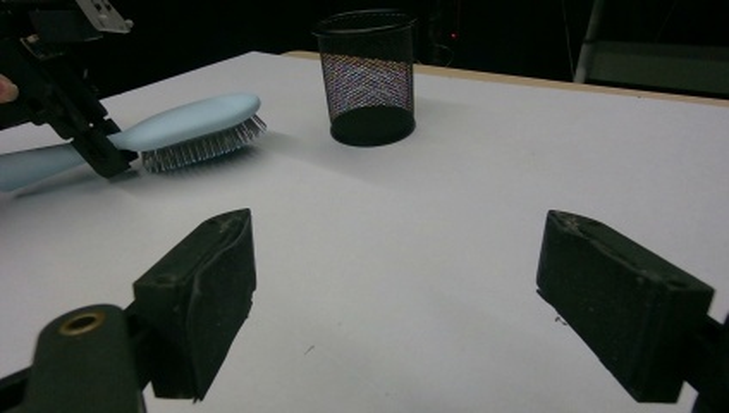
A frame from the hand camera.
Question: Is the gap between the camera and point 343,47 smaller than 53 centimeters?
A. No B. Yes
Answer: B

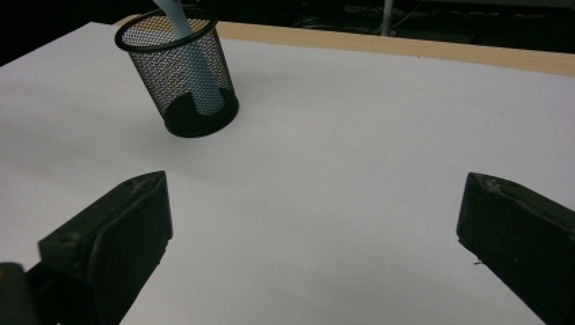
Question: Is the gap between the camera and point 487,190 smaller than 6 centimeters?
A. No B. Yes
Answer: A

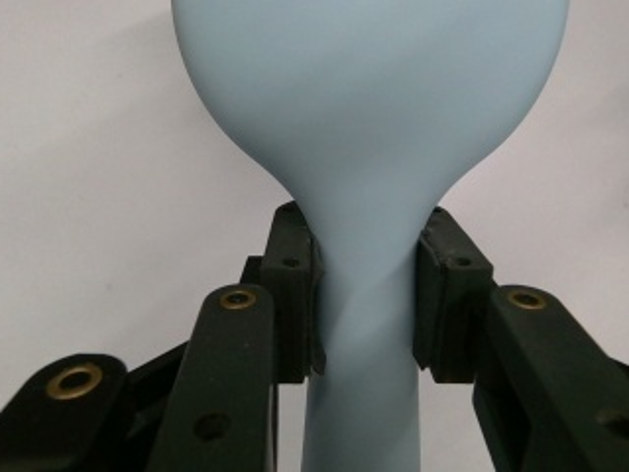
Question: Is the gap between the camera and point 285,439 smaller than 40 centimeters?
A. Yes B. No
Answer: A

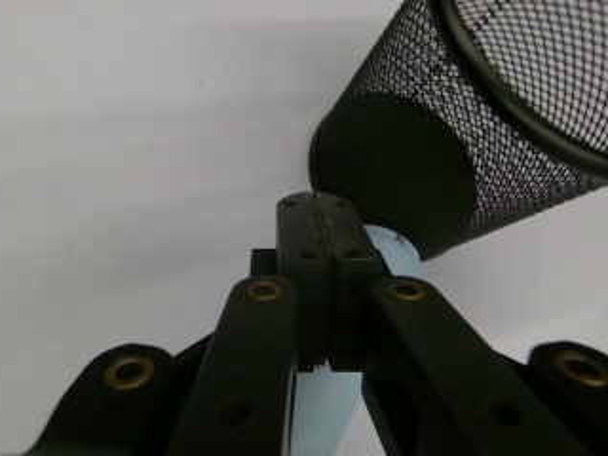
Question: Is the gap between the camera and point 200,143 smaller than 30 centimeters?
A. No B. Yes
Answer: B

